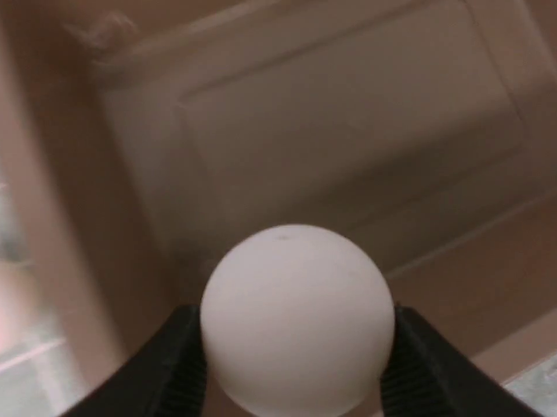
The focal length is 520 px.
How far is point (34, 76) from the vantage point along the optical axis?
18.4 cm

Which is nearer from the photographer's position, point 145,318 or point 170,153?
point 145,318

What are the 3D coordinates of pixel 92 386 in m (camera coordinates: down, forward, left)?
(0.052, 0.153, 0.054)

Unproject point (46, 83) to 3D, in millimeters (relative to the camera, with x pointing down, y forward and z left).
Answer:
(-46, 193, 84)

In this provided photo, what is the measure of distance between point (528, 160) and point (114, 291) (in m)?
0.231

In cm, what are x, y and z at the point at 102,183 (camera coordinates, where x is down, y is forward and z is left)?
(-1.0, 20.9, 7.0)

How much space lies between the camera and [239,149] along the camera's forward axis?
0.262 meters

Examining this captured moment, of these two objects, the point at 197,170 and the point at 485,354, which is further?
the point at 197,170

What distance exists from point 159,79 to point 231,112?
1.49 inches

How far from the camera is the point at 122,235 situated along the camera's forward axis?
20.6 cm

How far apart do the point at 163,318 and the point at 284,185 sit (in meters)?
0.090

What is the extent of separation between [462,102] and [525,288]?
0.120 meters

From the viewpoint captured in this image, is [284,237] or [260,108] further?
[260,108]

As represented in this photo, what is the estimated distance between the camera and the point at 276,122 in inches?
10.51

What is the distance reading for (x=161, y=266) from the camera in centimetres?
24.5

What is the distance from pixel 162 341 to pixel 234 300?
15mm

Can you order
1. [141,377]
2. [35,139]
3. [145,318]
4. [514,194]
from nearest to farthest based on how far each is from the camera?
1. [141,377]
2. [35,139]
3. [145,318]
4. [514,194]

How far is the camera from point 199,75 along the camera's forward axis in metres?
0.262

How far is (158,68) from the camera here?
0.257 m

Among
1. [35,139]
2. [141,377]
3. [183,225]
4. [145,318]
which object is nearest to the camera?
[141,377]

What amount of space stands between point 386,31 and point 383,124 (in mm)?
53

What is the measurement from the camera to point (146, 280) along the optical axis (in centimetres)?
21.3

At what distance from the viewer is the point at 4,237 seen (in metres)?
0.241
